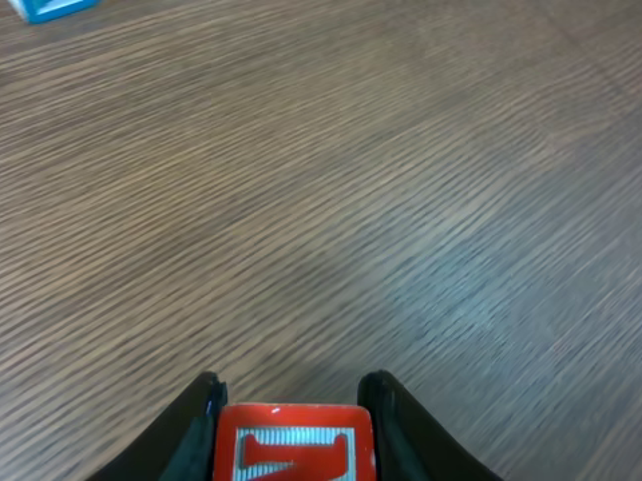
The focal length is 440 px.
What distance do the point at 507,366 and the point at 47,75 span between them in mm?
199

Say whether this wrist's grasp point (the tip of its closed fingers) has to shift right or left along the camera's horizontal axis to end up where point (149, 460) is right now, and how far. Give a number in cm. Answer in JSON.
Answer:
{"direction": "left", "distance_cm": 1.7}

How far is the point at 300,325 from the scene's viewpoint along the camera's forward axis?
14.2 cm

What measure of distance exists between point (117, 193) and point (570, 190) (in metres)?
0.192

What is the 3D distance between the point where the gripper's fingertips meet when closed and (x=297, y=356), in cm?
4.3

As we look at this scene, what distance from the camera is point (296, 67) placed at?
19.0 cm

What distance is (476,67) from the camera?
22.2 cm

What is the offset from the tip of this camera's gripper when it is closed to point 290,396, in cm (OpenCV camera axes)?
(-0.3, 1.4, 3.7)

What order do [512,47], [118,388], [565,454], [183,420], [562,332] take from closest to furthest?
[183,420]
[118,388]
[565,454]
[562,332]
[512,47]

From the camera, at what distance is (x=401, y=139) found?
0.189m

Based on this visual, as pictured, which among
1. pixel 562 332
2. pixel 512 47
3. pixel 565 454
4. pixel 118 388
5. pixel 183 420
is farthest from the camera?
pixel 512 47

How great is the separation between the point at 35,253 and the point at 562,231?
0.202 metres

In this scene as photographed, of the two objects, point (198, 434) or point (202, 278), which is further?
point (202, 278)

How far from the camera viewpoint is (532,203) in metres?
0.193

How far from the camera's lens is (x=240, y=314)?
0.455 ft

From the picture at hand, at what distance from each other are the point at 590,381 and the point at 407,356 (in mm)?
73

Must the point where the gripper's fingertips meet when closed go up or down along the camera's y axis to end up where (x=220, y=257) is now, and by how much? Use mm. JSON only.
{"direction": "up", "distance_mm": 28}

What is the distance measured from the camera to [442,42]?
0.733 ft

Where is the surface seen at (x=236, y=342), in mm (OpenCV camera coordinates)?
(-27, 32, 134)

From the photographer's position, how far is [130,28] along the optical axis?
0.175 meters

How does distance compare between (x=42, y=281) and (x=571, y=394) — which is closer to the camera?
(x=42, y=281)

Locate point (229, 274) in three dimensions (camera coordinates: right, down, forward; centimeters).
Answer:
(-3.1, 1.1, 14.3)

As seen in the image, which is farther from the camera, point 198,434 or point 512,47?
point 512,47

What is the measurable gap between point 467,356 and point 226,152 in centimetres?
11.4

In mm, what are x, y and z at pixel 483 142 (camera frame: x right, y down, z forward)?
(73, -45, 201)

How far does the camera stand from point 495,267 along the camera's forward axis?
173 mm

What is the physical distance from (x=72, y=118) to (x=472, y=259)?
0.159 meters
